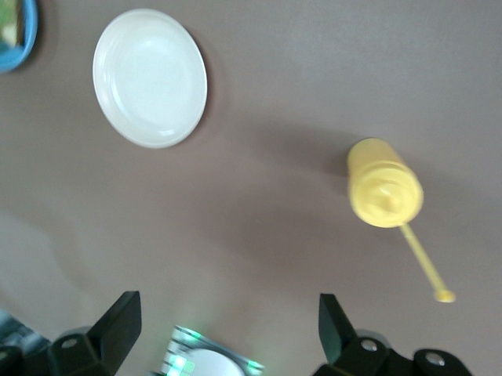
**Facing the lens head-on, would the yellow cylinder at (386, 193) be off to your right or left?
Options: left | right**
left

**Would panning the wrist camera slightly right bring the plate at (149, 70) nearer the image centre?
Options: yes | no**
no

